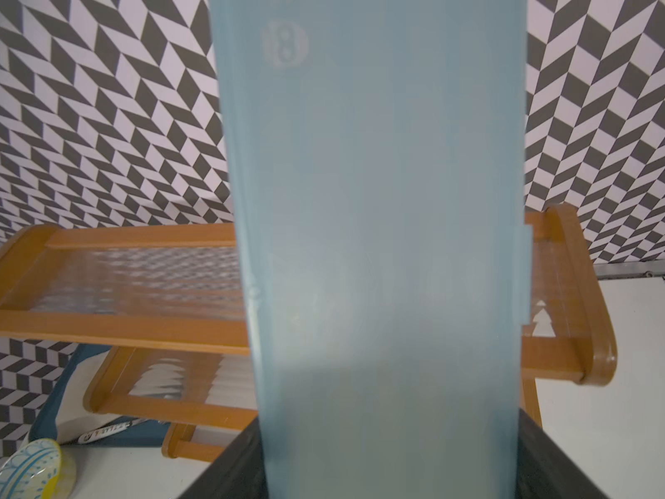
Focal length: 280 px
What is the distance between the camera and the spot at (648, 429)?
Around 29.9 cm.

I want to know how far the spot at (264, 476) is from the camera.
It's 7.6 cm away.

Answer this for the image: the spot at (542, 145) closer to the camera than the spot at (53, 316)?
No.

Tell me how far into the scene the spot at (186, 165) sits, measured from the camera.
Approximately 36.9 cm.

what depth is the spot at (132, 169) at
It's roughly 38.6 cm from the lens.

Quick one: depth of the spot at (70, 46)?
Maybe 28.0 cm.

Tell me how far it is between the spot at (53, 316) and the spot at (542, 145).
That's roughly 47.4 cm.

